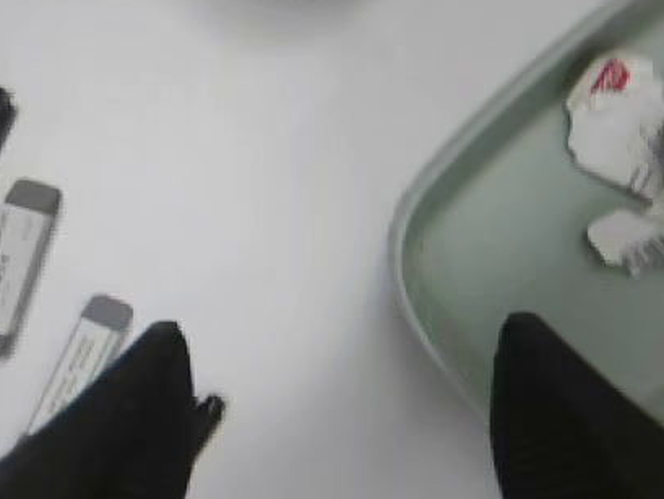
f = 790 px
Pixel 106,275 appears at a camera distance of 30 cm.
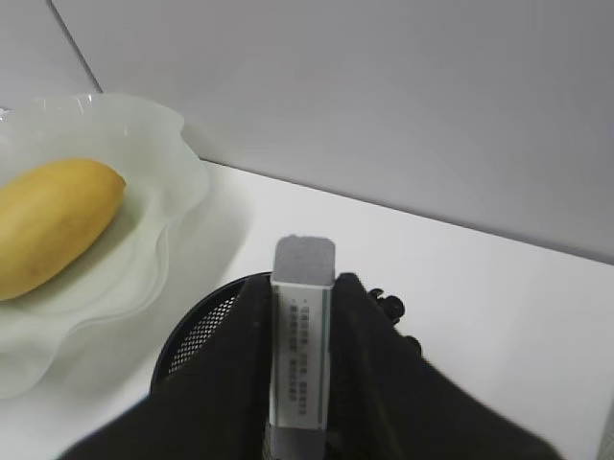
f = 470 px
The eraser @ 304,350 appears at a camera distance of 11 cm.
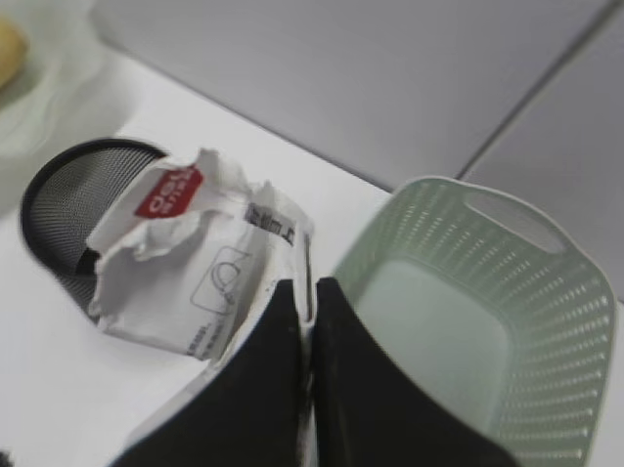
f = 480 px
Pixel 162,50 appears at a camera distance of 39 cm.
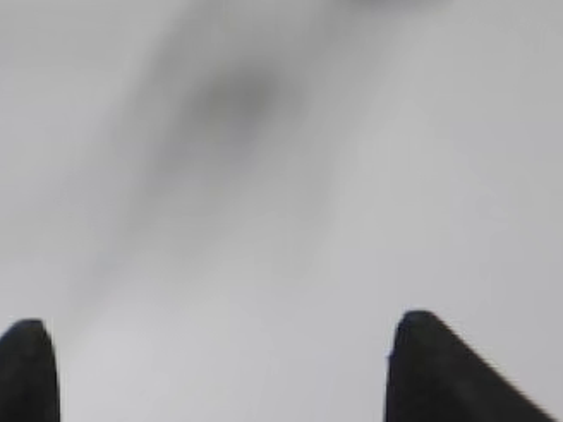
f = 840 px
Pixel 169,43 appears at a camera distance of 46 cm.
